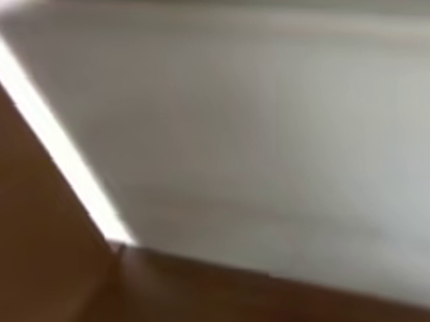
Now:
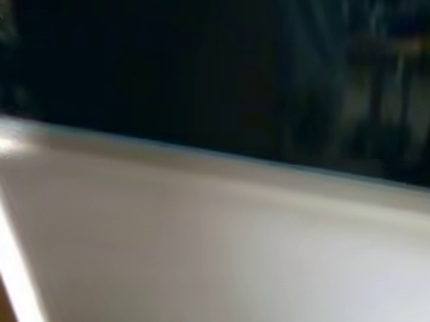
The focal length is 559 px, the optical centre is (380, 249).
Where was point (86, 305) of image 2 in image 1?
[142, 178]
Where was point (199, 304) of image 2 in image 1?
[253, 167]
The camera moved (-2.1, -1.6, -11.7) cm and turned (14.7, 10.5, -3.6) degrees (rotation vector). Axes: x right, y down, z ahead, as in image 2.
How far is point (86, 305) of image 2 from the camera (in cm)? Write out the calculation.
In image 1: (142, 178)
Lens distortion: small
Corrected for the turn = (142, 178) rotated by (-14.7, -10.5, 3.6) degrees = (11, 303)
Disparity in x = 11 - 86 = -75 px
Pixels from centre = 11 - 380 = -369 px
Depth = (focal length · move right - pixels from centre · move ahead) / disparity = (559 · (-2.1) - (-369) · (-11.7)) / (-75) = (-1173.9 - 4317.3) / (-75) = -5491.2 / (-75) = 73.2 cm
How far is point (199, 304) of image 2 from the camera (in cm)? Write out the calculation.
In image 1: (253, 167)
Lens distortion: small
Corrected for the turn = (253, 167) rotated by (-14.7, -10.5, 3.6) degrees = (141, 299)
Disparity in x = 141 - 199 = -58 px
Pixels from centre = 141 - 380 = -239 px
Depth = (focal length · move right - pixels from centre · move ahead) / disparity = (559 · (-2.1) - (-239) · (-11.7)) / (-58) = (-1173.9 - 2796.3) / (-58) = -3970.2 / (-58) = 68.5 cm
